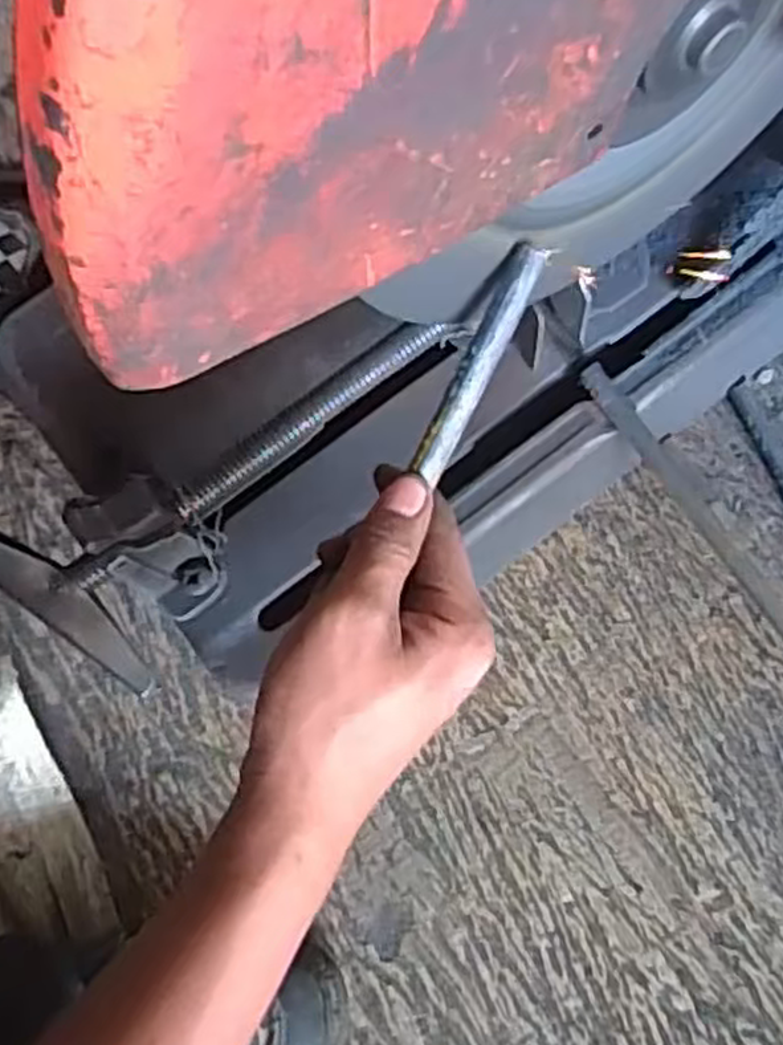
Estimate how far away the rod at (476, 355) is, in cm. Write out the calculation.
Endpoints: (533, 247), (424, 480)
Real size ≈ 8.9 cm
Size in pixels = √((533 - 424)² + (480 - 247)²) = 257 px
Focal length ≈ 950 px
Depth = focal length × real size / size in pixels = 950 × 8.9 / 257 = 32.9 cm
